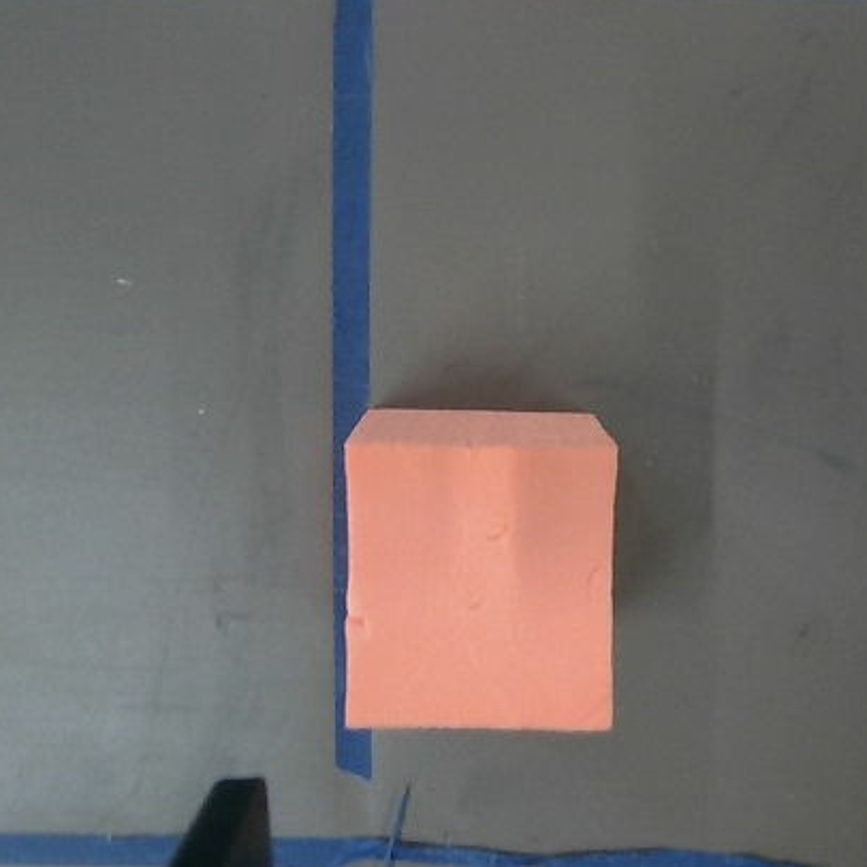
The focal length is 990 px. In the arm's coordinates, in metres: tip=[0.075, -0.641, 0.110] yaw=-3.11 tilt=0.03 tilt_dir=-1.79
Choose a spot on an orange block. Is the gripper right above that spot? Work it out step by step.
Orange block: pixel (479, 509)
Spot straight below the gripper: (547, 691)
Offset right in the image ≈ -0.014 m
Offset up in the image ≈ 0.040 m
Image right, in the arm's axes = (cos(yaw), sin(yaw)) = (cos(-3.11), sin(-3.11)) = (-1.000, -0.032)
Image up, in the arm's axes = (-sin(yaw), cos(yaw)) = (0.032, -1.000)
Move = offset right · image right + offset up · image up = -0.014 · (-1.000, -0.032) + 0.040 · (0.032, -1.000) = (0.015, -0.040) m
New position = tip + move = (0.075, -0.641) + (0.015, -0.040) = (0.090, -0.681) m
Length of the move = √(0.015² + (-0.040)²) = 0.043 m
Lined up (within 0.02 m)? 0.043 ≥ 0.02, so no
